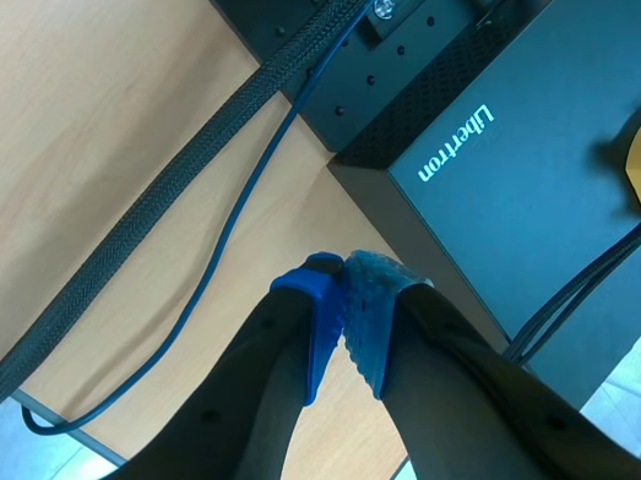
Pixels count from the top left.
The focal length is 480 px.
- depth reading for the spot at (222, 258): 0.307 metres
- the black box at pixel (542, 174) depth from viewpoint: 0.302 metres
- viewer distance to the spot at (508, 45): 0.276 metres
